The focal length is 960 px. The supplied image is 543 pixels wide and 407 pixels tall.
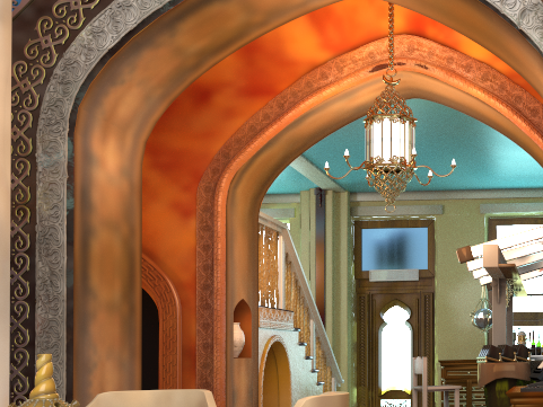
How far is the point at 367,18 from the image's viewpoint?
10417mm

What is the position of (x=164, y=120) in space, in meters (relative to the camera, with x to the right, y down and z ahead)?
(-1.08, -0.85, 11.13)

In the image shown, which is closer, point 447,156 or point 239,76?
point 239,76

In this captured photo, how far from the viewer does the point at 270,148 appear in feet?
36.5

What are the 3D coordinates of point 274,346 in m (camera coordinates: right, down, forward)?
(0.04, 1.82, 12.65)

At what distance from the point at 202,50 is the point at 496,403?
5.39 m

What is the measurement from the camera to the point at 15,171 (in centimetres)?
787

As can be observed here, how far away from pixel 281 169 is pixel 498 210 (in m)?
7.00

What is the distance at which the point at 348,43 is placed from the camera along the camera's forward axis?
10.6m

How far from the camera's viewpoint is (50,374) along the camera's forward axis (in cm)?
380

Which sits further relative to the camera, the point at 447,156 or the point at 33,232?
the point at 447,156

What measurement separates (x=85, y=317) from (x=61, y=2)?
7.51 feet

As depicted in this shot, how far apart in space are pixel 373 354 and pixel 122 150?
10.6 m

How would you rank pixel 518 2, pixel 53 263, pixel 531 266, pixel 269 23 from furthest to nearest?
pixel 531 266, pixel 269 23, pixel 53 263, pixel 518 2

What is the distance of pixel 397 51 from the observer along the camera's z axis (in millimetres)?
10404

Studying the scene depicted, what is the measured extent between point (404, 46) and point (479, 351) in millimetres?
8550

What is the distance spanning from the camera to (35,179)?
782 centimetres

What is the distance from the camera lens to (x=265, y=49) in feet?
35.5

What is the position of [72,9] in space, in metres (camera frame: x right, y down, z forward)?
(-1.38, -1.36, 7.92)

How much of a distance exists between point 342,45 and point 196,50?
2545mm

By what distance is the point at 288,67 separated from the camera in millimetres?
10835

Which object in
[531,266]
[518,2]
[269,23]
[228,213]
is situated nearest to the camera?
[518,2]

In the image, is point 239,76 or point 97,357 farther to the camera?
point 239,76
